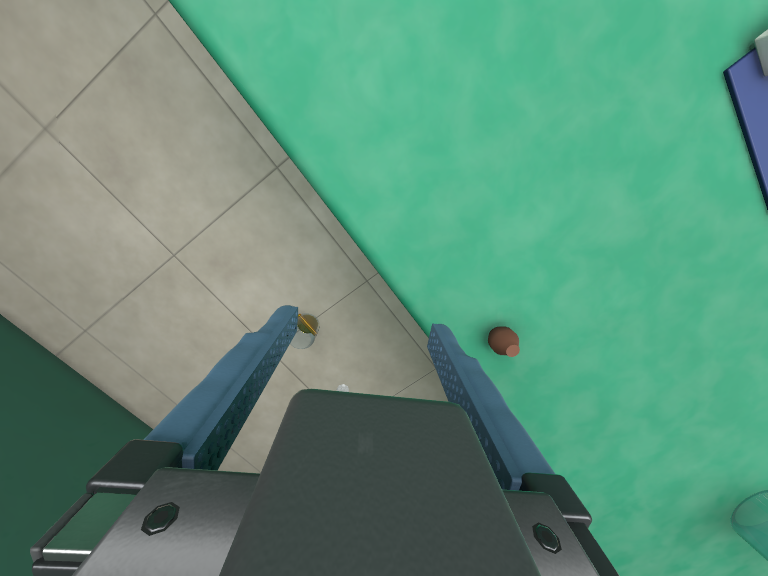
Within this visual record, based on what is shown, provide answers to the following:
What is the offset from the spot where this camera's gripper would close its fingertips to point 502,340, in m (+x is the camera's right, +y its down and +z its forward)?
(0.135, 0.030, 0.114)

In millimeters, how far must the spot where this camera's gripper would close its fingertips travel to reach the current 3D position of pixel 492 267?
176

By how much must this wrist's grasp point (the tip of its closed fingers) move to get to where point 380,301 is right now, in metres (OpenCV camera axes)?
(-0.002, 0.030, 0.911)

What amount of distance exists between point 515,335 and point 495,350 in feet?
0.085

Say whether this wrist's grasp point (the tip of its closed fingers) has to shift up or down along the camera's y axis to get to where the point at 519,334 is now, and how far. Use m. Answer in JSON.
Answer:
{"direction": "down", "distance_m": 0.029}

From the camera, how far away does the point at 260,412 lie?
47.63 inches

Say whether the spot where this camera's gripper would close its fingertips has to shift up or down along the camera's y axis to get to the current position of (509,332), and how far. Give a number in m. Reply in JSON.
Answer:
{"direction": "down", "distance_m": 0.022}

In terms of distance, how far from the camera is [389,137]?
0.792 feet

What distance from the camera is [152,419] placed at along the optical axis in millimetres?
1194

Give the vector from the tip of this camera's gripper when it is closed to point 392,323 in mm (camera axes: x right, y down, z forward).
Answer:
(47, 121, 942)

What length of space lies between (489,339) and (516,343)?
0.028 m

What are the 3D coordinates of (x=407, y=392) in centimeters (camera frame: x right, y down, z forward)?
(10.6, 46.9, 121.5)

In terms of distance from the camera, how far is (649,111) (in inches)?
9.64

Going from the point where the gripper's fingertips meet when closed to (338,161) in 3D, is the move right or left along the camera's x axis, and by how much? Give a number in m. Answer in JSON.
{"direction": "left", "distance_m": 0.030}

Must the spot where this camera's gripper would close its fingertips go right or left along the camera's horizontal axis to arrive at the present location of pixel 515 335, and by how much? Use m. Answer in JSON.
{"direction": "right", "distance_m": 0.150}

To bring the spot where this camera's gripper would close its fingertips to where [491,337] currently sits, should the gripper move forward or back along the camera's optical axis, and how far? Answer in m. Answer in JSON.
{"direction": "forward", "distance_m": 0.125}

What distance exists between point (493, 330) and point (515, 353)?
32mm

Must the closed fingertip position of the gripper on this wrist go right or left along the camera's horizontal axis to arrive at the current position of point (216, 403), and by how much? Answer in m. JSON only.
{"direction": "left", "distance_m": 0.038}

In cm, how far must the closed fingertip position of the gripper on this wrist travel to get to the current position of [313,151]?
17.2

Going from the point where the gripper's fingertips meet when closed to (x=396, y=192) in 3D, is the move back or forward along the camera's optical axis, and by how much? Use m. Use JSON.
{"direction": "forward", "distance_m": 0.089}
